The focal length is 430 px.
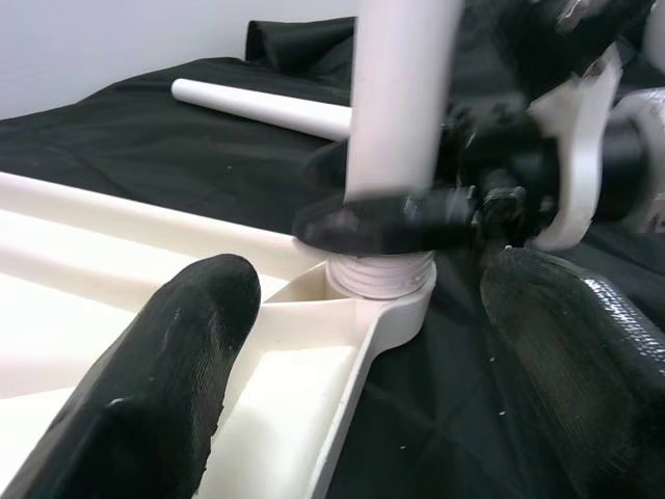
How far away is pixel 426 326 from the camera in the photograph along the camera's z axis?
221mm

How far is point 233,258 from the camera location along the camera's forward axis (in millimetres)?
95

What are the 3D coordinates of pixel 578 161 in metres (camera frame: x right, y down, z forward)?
(0.082, -0.030, 0.144)

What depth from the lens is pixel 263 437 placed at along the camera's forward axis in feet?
0.510

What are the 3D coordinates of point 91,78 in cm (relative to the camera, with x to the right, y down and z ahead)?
(-26.8, -18.5, 45.7)

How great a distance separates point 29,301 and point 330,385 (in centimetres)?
15.2

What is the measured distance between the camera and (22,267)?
8.47 inches

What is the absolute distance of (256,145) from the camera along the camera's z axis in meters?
0.367

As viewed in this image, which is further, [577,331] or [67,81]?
[67,81]

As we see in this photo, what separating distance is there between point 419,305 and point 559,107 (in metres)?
0.095

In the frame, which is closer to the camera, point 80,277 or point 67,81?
point 80,277

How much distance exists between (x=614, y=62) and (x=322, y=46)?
47.2 centimetres

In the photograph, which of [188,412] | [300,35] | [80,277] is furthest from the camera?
[300,35]

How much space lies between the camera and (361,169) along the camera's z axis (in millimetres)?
169

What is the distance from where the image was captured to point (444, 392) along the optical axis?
19.2cm

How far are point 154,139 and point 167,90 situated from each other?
11.1 centimetres

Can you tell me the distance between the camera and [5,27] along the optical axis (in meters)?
0.384

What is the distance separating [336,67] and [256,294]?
1.654 feet

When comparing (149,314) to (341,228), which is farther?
(341,228)

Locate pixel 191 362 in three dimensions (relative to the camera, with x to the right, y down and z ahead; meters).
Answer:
(-0.022, 0.017, 0.064)

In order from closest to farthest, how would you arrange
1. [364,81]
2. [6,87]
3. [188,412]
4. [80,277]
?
1. [188,412]
2. [364,81]
3. [80,277]
4. [6,87]

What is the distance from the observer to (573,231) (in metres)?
0.154
